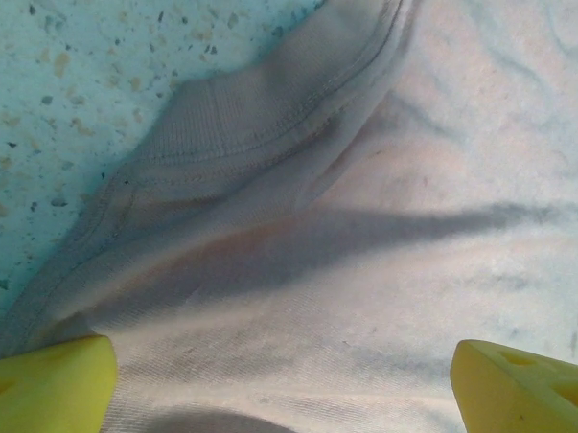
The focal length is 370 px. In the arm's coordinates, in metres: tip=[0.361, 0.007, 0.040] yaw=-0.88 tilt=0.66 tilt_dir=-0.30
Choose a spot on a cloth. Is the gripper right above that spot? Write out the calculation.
Cloth: at (284, 286)
Spot straight below the gripper: (233, 321)
Offset right in the image ≈ 0.018 m
Offset up in the image ≈ 0.009 m
Image right, in the arm's axes = (cos(yaw), sin(yaw)) = (cos(-0.88), sin(-0.88)) = (0.637, -0.771)
Image up, in the arm's axes = (-sin(yaw), cos(yaw)) = (0.771, 0.637)
Move = offset right * image right + offset up * image up = 0.018 * (0.637, -0.771) + 0.009 * (0.771, 0.637) = (0.018, -0.008) m
Goal = tip + move = (0.361, 0.007) + (0.018, -0.008) = (0.379, -0.001) m
Length of the move = sqrt(0.018^2 + (-0.008)^2) = 0.01970 m
Lined up (within 0.02 m)? 0.01970 < 0.02, so yes
